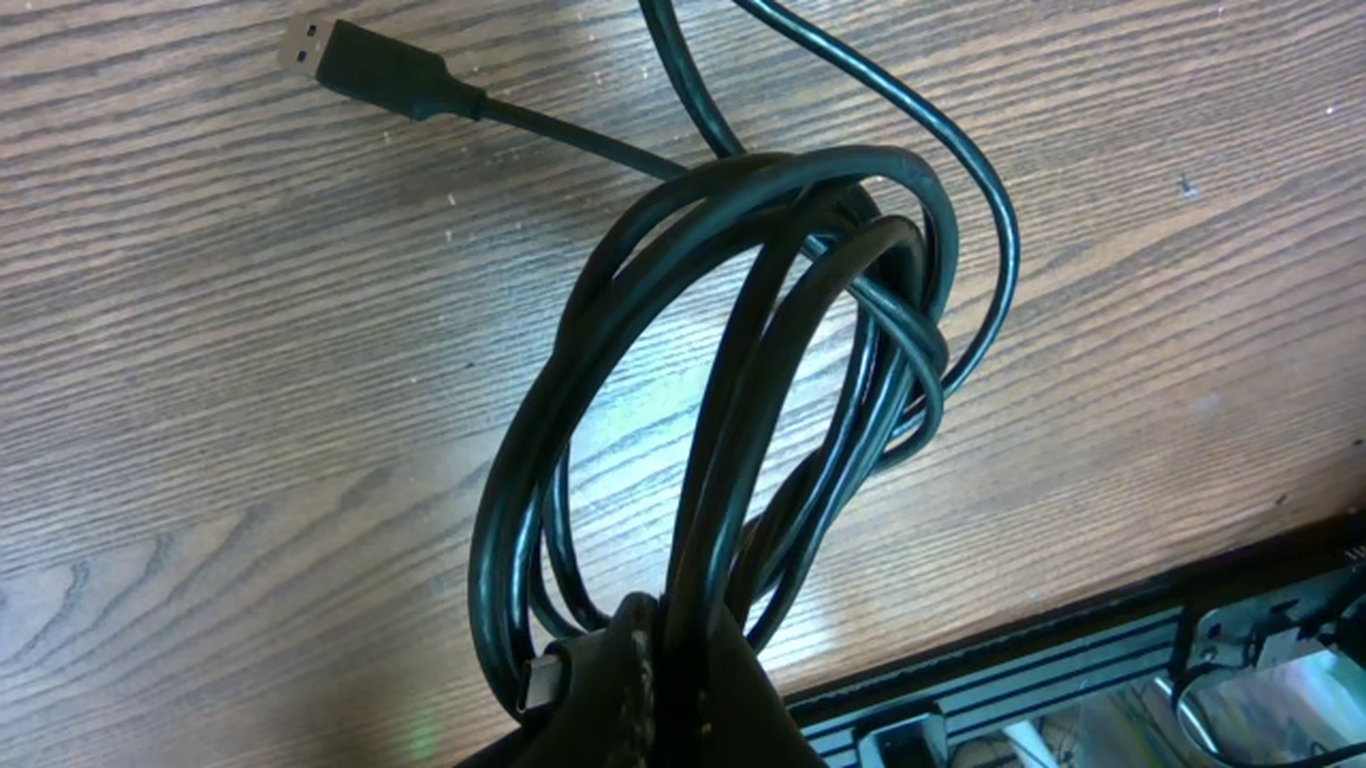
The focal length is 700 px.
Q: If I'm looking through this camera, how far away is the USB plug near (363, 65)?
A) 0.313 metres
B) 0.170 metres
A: B) 0.170 metres
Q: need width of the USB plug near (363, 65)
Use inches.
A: 0.6 inches
